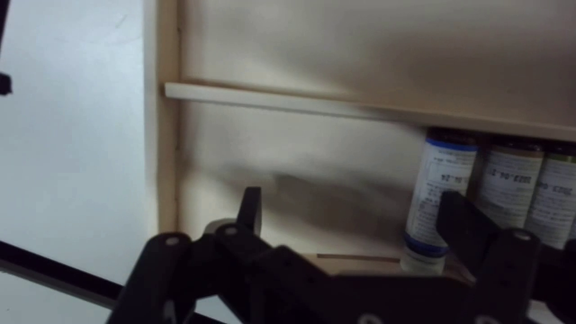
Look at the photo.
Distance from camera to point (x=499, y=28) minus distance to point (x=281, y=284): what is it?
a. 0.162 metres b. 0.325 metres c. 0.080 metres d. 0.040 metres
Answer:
c
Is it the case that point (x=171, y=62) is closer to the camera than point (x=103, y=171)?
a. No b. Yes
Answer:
b
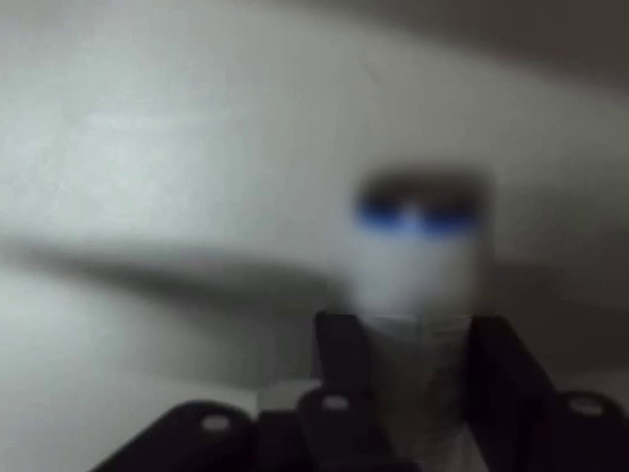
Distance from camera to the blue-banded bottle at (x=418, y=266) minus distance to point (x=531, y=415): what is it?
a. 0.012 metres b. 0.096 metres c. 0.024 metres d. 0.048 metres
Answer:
c
